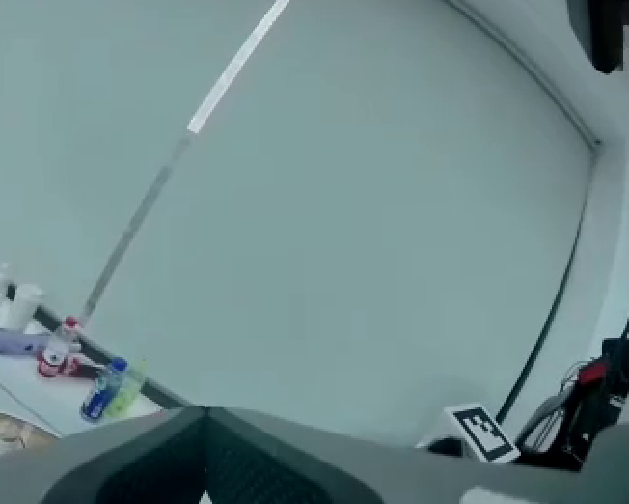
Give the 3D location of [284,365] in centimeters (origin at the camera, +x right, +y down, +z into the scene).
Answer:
(-8.4, 38.0, 94.3)

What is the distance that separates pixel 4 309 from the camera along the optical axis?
0.597 m

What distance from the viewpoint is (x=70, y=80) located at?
743mm

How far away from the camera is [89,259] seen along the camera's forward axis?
75.5cm

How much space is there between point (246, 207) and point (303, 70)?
1.824ft

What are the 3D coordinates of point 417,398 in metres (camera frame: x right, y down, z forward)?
(0.429, 0.551, 1.111)

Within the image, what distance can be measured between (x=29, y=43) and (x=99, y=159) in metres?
0.731

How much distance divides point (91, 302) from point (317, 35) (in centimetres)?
129.1

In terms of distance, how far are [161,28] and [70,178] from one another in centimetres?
68.2

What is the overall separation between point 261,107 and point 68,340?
968 millimetres

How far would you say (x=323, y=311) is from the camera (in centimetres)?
98.4

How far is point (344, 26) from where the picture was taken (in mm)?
1062

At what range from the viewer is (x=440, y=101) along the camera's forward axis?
1.166 metres

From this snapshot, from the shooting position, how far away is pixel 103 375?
57.6 centimetres

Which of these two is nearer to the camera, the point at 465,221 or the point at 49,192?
the point at 49,192

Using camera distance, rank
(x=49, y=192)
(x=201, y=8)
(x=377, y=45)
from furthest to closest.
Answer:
(x=377, y=45)
(x=201, y=8)
(x=49, y=192)

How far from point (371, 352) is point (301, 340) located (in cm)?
26.1

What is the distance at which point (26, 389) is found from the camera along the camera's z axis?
0.484 metres

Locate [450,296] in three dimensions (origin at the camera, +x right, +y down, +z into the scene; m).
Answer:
(0.522, 0.160, 1.146)

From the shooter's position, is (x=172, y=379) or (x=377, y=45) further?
(x=377, y=45)

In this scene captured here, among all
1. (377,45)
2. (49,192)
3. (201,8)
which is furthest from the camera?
(377,45)

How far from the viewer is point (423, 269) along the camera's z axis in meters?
1.106
